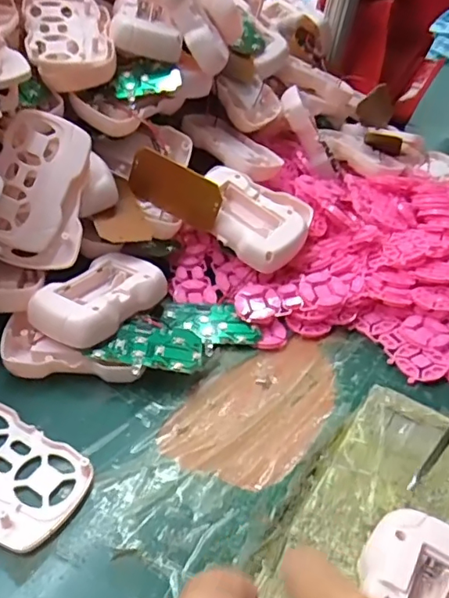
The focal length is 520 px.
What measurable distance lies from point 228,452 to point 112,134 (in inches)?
9.21

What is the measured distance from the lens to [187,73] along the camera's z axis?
0.39m

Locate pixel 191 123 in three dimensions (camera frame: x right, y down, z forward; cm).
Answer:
(-2.8, -14.5, 43.4)

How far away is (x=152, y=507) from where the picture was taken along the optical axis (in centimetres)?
24.9

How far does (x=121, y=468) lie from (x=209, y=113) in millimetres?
325

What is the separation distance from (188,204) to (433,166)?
36.1 cm

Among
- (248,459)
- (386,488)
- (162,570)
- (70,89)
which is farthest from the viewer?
(70,89)

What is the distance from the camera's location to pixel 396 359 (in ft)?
1.18

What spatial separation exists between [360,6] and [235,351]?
505 millimetres

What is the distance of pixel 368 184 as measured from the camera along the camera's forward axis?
489 mm

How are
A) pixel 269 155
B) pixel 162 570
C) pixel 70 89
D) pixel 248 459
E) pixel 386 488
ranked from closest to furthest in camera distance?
pixel 162 570
pixel 386 488
pixel 248 459
pixel 70 89
pixel 269 155

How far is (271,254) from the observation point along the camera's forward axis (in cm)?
36.0

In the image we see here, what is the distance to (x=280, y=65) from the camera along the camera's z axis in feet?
1.69

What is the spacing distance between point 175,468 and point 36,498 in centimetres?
7.0

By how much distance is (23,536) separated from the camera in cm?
22.5

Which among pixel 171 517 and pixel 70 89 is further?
pixel 70 89

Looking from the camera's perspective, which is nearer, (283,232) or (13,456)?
(13,456)

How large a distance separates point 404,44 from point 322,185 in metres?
0.38

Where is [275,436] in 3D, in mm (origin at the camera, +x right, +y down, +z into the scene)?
(28, 78, 297)

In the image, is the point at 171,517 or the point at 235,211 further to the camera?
the point at 235,211

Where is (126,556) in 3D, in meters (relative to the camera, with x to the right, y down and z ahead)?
(-0.044, 0.115, 0.229)

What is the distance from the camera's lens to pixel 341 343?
1.210ft

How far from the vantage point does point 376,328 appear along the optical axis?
38.1 cm
